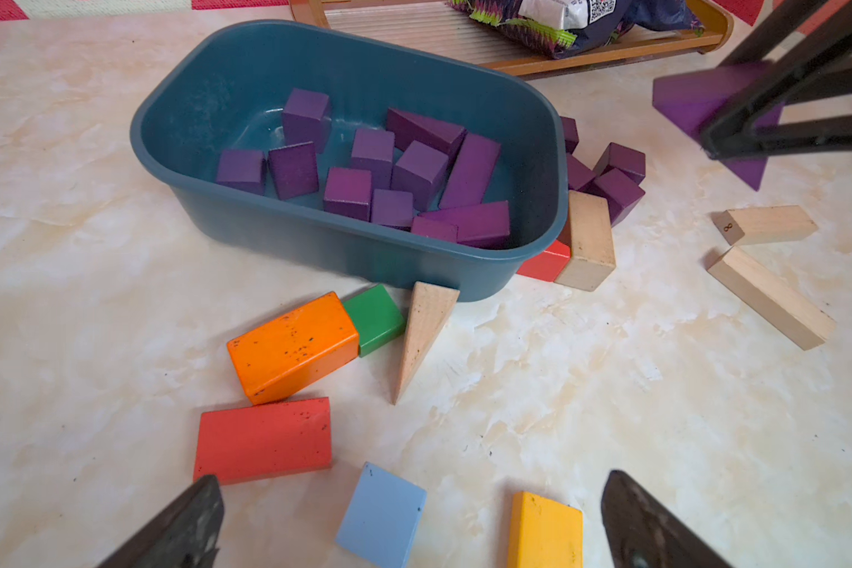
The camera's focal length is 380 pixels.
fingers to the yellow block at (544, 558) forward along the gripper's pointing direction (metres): 0.032
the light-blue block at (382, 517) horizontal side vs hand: left
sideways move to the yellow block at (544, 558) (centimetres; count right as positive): 6.0
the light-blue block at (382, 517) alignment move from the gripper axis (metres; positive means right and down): [-0.010, 0.063]
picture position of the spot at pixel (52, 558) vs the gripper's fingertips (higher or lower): lower
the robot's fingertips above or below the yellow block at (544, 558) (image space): above
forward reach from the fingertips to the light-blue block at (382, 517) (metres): 0.032
